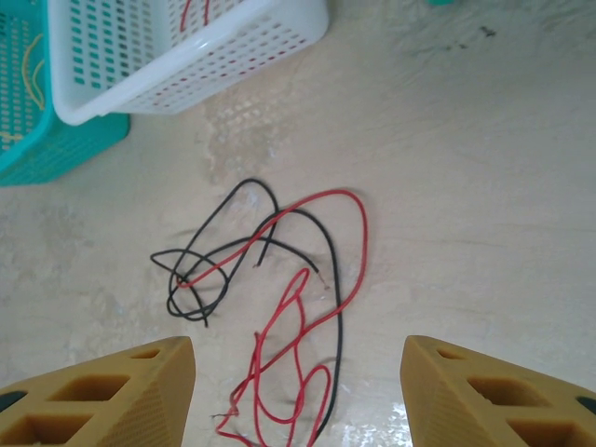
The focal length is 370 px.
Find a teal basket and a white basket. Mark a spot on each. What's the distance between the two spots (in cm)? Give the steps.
Teal basket: pixel (42, 148), depth ≈ 37.1 cm
White basket: pixel (123, 56), depth ≈ 36.8 cm
Difference across the image ≈ 12.5 cm
Depth difference = 37.1 − 36.8 = 0.3 cm
Straight-line distance = √(difference across the image² + depth difference²) = √(12.5² + 0.3²) = 12.5 cm
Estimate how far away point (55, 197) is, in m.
0.51
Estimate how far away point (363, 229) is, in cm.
27.5
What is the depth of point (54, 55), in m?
0.33
